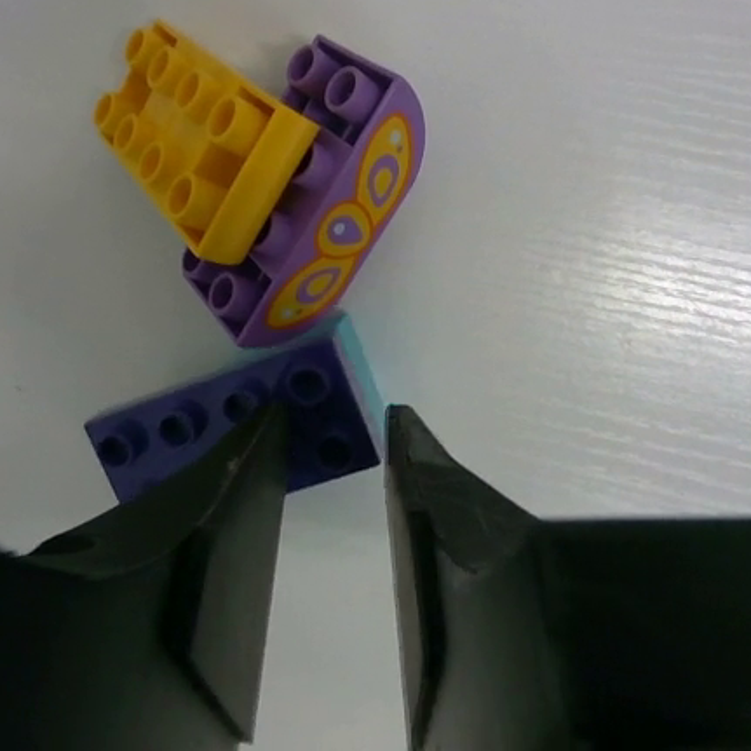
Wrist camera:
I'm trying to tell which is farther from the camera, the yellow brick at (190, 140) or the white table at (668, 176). the white table
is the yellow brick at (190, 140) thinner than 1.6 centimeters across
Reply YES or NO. NO
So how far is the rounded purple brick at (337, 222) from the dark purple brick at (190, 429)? 5.6 centimeters
